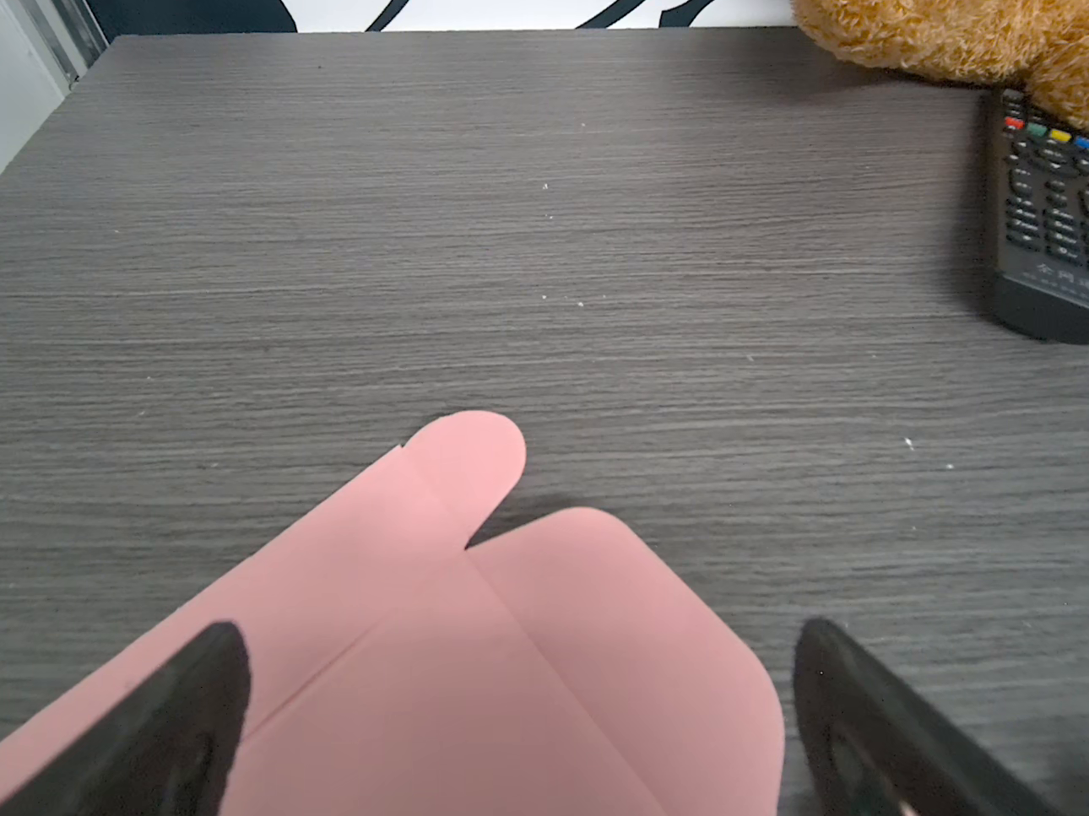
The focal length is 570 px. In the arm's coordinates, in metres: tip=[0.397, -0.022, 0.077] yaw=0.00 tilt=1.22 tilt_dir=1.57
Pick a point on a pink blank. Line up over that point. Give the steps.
Pink blank: at (473, 726)
Going straight down, the gripper lands at: (513, 737)
Offset right in the image ≈ -0.010 m
Offset up in the image ≈ 0.002 m
Image right, in the arm's axes = (cos(yaw), sin(yaw)) = (cos(0.00), sin(0.00)) = (1.000, 0.000)
Image up, in the arm's axes = (-sin(yaw), cos(yaw)) = (0.000, 1.000)
Move = offset right × image right + offset up × image up = -0.010 × (1.000, 0.000) + 0.002 × (0.000, 1.000) = (-0.010, 0.002) m
Target = tip + move = (0.397, -0.022) + (-0.010, 0.002) = (0.387, -0.020) m
Length of the move = √((-0.010)² + 0.002²) = 0.010 m
Already lined up (within 0.02 m)? 0.010 < 0.02, so yes
